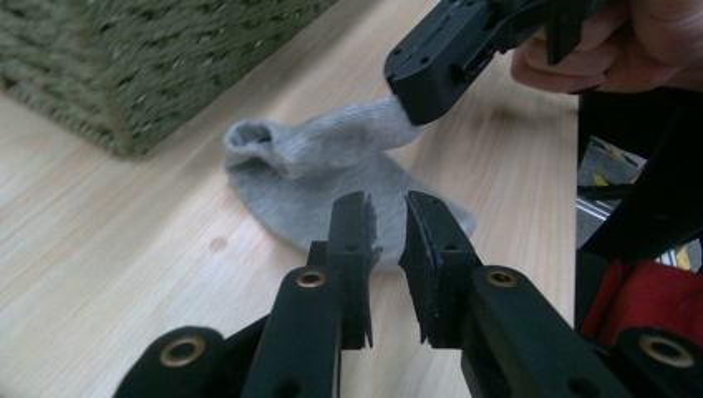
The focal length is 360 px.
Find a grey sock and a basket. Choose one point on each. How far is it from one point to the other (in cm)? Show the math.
Grey sock: at (295, 166), depth ~ 11.0 cm
Basket: at (118, 65), depth ~ 12.0 cm
Offset across the image ~ 7.1 cm
Depth offset = 12.0 - 11.0 = 1.0 cm
Distance = sqrt(offset across the image**2 + depth offset**2) = sqrt(7.1**2 + 1.0**2) = 7.2 cm
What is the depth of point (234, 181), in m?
0.15
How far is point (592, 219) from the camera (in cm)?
117.8
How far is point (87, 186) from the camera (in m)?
0.14
